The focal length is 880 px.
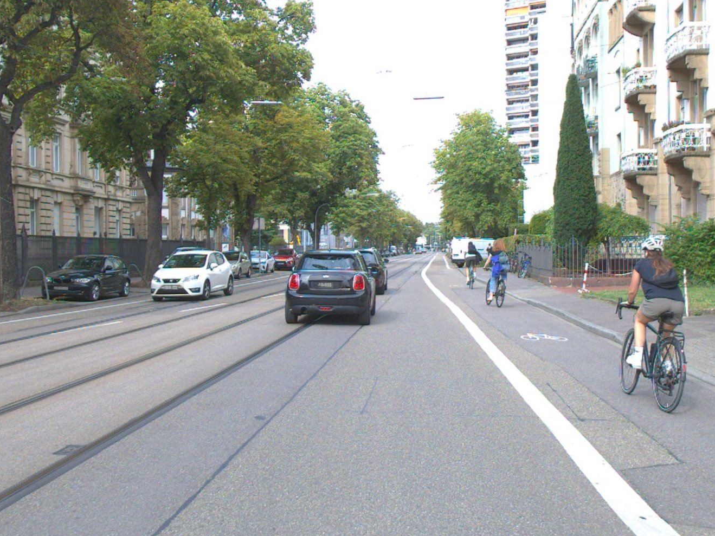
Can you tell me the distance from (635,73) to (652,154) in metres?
3.56

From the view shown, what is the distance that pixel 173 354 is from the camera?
40.7 ft

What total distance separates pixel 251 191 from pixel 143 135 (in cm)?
1433

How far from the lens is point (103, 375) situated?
1038cm

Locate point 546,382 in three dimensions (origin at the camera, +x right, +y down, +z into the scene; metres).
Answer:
(2.20, 1.27, 10.18)

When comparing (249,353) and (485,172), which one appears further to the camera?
(485,172)

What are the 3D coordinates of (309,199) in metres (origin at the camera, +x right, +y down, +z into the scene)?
(-4.01, -5.51, 73.70)

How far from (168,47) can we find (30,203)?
20.8m

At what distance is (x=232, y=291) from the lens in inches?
1144

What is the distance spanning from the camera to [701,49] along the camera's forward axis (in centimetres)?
3092

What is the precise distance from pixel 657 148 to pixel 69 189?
33163 mm

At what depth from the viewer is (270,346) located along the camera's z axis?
13543mm

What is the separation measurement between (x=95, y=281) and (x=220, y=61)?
8796 mm

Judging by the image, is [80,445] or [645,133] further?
[645,133]

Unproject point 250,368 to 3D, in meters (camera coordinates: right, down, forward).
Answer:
(-1.32, 1.18, 10.86)

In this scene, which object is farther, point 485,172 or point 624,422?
point 485,172

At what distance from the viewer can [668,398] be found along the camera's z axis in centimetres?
853

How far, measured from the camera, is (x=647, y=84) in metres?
38.7

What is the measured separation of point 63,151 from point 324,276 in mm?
39290

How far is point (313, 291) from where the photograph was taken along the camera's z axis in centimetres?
1658

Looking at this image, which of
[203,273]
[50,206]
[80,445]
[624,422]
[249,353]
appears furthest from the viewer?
[50,206]

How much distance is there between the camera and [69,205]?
52269 mm

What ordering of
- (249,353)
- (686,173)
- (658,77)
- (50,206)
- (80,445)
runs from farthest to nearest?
(50,206) > (658,77) > (686,173) > (249,353) > (80,445)
